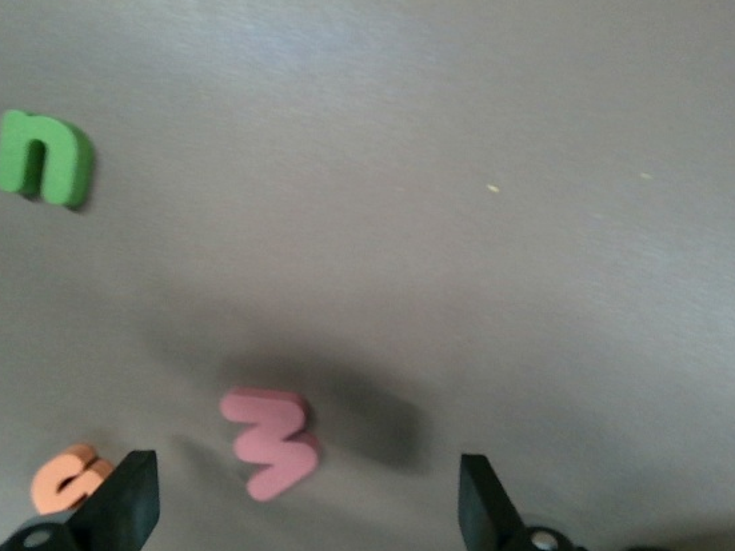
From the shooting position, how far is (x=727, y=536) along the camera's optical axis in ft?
0.554

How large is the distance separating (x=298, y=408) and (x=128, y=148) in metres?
0.094

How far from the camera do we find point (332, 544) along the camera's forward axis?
0.559 feet

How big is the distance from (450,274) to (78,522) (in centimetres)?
11.4

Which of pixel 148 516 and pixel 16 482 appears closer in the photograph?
pixel 148 516

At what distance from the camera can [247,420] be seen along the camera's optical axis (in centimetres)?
15.7

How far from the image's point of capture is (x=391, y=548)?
17.1 centimetres

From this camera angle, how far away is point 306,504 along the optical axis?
0.168 meters

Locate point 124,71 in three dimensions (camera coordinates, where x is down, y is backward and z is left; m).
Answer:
(-0.060, -0.148, 0.071)

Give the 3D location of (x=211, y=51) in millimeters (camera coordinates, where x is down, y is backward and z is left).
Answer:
(-65, -147, 45)

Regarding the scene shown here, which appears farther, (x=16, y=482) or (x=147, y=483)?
(x=16, y=482)

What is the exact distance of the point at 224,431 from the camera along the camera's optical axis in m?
0.165

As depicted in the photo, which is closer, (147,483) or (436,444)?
(147,483)

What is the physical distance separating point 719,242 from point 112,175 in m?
0.182

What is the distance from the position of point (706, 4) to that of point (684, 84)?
21mm

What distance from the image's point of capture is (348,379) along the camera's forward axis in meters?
0.162

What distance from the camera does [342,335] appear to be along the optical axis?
0.524 ft

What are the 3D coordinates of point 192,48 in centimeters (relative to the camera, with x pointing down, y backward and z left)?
(-6.6, -14.7, 5.1)

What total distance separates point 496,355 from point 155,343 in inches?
4.21

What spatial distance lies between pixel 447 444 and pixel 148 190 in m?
0.122

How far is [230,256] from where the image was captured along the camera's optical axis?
0.156m
